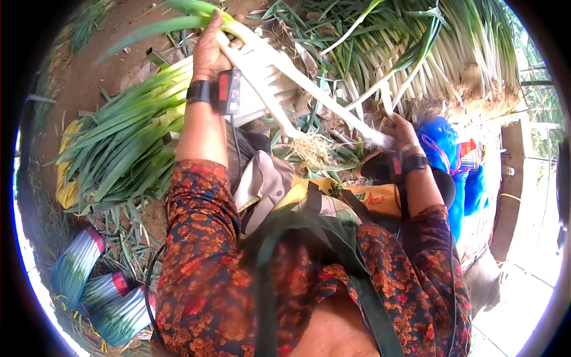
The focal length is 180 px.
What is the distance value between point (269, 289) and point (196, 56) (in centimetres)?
33.8

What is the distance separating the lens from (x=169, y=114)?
35.2 cm

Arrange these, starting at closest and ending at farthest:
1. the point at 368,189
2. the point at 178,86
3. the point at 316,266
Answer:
the point at 316,266 < the point at 178,86 < the point at 368,189

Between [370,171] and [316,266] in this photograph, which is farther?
[370,171]

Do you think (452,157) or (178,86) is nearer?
(178,86)

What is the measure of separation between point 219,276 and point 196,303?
0.041 metres

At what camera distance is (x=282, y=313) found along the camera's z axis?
142mm

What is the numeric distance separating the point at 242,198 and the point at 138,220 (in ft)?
1.858

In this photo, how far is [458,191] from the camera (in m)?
0.580

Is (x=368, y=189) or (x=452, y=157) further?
(x=452, y=157)

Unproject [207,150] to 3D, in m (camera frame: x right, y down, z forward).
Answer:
(-0.126, -0.048, 0.247)

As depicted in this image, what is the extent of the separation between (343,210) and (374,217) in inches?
3.62

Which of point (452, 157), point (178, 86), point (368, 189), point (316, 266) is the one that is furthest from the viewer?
point (452, 157)

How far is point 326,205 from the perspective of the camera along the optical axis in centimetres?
38.7

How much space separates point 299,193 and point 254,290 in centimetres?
25.2

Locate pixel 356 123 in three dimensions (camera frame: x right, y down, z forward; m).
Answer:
(0.137, -0.127, 0.358)

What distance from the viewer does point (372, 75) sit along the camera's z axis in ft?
2.235

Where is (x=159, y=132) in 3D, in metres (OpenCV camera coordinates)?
(-0.328, -0.125, 0.349)

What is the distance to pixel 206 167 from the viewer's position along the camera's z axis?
246 millimetres

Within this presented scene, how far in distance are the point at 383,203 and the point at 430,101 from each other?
57.3cm

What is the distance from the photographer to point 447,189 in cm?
33.4

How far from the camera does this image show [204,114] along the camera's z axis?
0.237 metres

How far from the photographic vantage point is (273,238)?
0.218m
